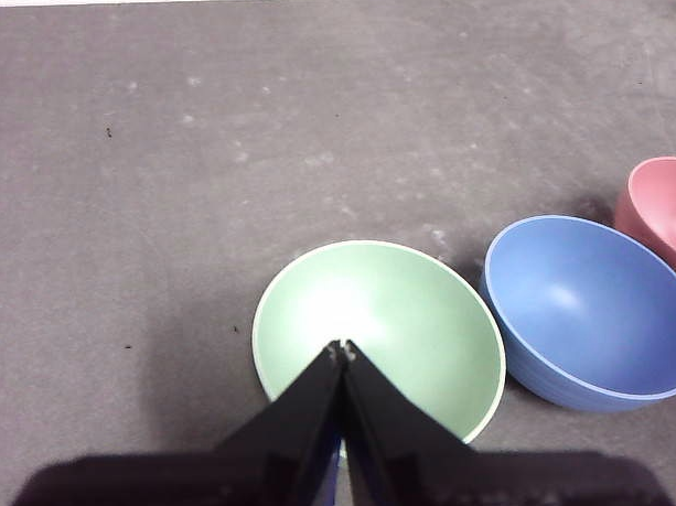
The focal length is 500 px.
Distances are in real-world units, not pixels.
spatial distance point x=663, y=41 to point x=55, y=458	993 millimetres.
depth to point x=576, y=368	370 millimetres.
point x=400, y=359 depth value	357 millimetres.
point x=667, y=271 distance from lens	358 millimetres.
